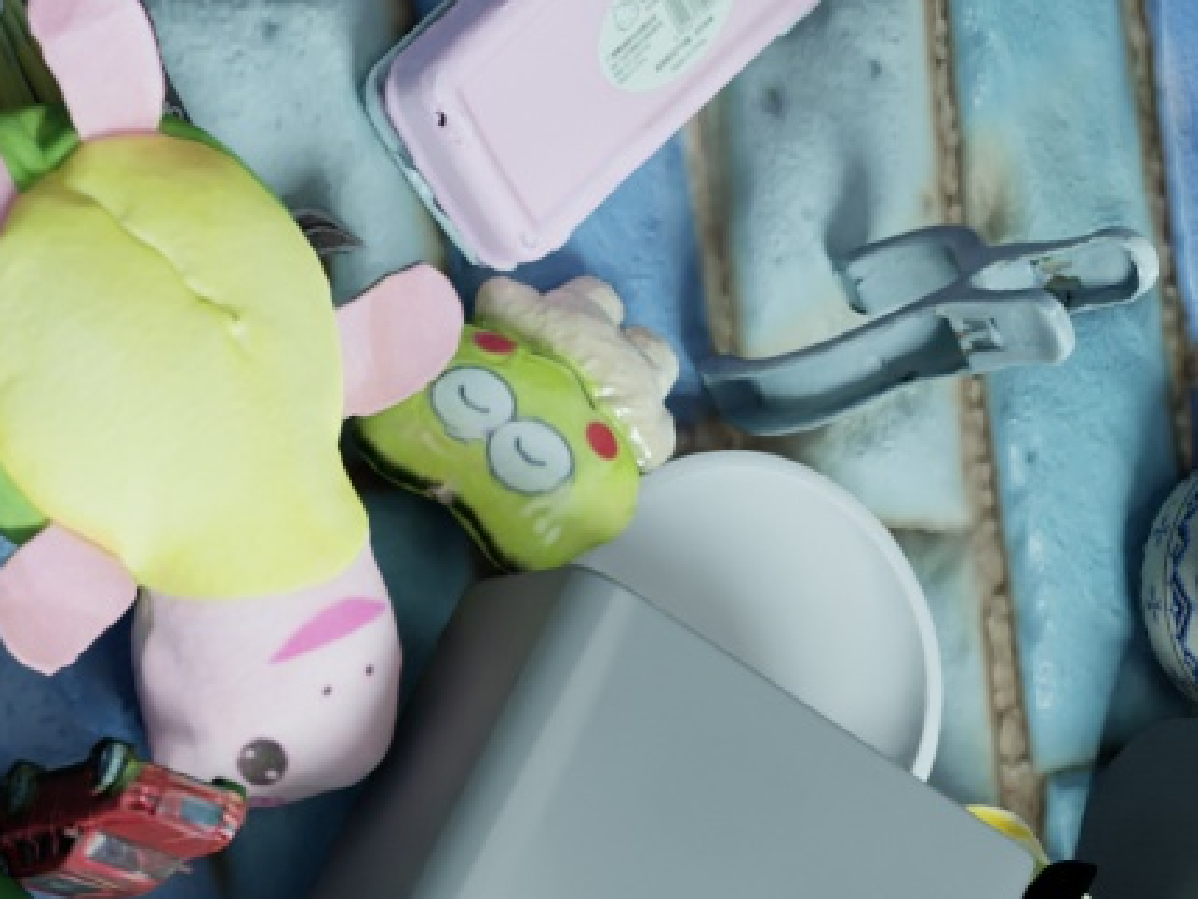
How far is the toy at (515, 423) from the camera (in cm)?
80.3
